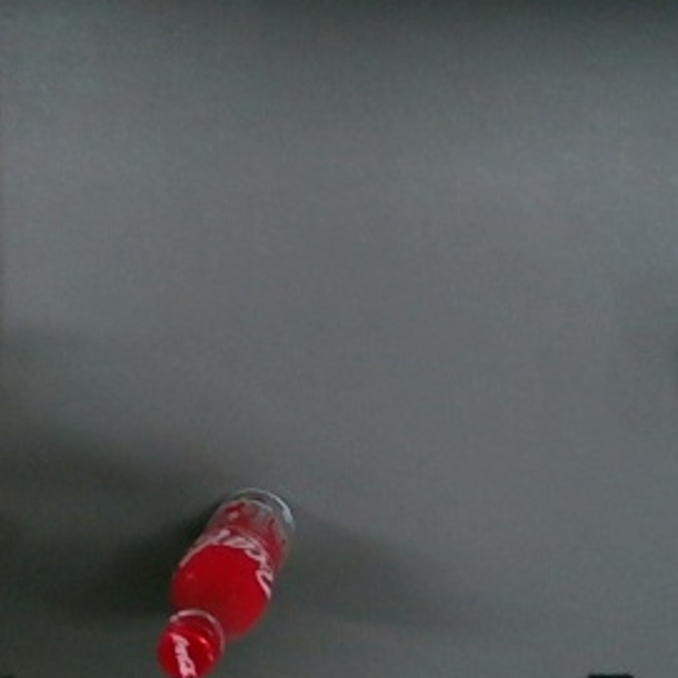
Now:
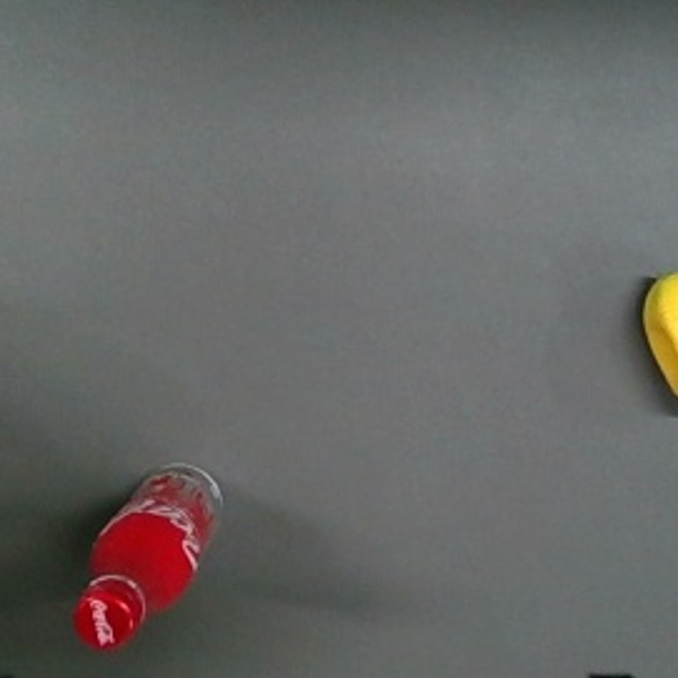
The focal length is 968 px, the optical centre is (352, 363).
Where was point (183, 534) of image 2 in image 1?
[257, 564]
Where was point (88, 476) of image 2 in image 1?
[166, 501]
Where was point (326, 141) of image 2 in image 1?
[388, 176]
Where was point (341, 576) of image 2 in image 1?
[409, 596]
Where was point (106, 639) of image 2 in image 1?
[188, 672]
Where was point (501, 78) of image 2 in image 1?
[560, 110]
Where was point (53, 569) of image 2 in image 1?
[134, 589]
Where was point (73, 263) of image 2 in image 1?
[148, 299]
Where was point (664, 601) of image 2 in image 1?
out of view
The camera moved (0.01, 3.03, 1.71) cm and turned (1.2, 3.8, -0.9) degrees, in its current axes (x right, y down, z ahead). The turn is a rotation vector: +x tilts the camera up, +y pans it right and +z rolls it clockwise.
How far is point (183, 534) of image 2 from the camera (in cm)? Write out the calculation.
Same point in image 1: (257, 564)
Lens distortion: small
With the camera's turn undone = (257, 564) rotated by (-1.2, -3.8, 0.9) degrees = (188, 585)
Parallax in y = 585 − 534 = 51 px
Pixels from centre = 585 − 363 = 222 px
Depth = (focal length × move down − pixels from centre × move ahead) / parallax = (968 × 3.03 − 222 × 1.71) / 51 = (2933.04 − 379.62) / 51 = 2553.42 / 51 = 50.1 cm
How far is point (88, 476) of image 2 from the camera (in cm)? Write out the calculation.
Same point in image 1: (166, 501)
Lens distortion: small
With the camera's turn undone = (166, 501) rotated by (-1.2, -3.8, 0.9) degrees = (95, 521)
Parallax in y = 521 − 476 = 45 px
Pixels from centre = 521 − 363 = 158 px
Depth = (focal length × move down − pixels from centre × move ahead) / parallax = (968 × 3.03 − 158 × 1.71) / 45 = (2933.04 − 270.18) / 45 = 2662.86 / 45 = 59.2 cm
